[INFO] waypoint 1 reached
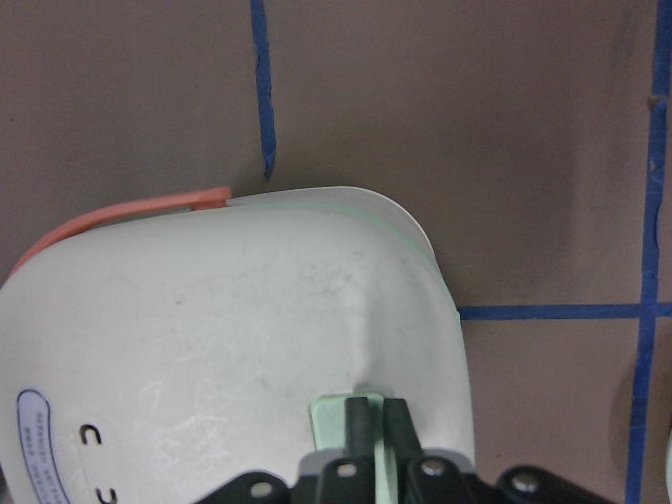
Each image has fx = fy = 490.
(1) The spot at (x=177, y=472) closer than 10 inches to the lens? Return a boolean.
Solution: true
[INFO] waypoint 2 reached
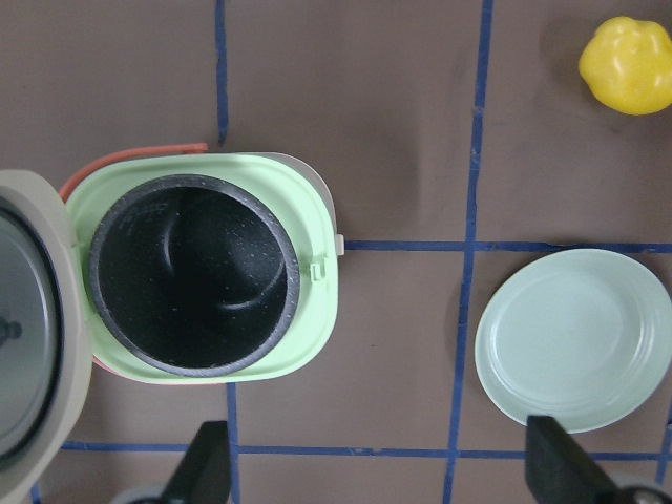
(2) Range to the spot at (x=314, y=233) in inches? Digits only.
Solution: 12.1
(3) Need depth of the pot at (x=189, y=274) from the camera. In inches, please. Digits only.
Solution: 16.8
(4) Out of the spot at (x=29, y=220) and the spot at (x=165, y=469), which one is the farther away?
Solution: spot at (x=165, y=469)
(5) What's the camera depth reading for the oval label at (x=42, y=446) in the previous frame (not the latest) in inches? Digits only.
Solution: 6.9
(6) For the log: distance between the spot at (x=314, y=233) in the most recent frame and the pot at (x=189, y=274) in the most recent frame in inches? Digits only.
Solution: 6.7
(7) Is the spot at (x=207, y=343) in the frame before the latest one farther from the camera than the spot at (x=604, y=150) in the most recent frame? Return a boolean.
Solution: false
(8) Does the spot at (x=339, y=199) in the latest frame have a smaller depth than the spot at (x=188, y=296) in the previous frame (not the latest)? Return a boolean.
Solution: false
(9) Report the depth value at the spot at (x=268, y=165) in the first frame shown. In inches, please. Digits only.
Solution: 13.0
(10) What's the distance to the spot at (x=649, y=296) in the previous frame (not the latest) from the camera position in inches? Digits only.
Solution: 12.4
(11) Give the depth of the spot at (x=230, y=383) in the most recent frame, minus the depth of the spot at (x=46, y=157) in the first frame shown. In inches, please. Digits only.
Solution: 7.0
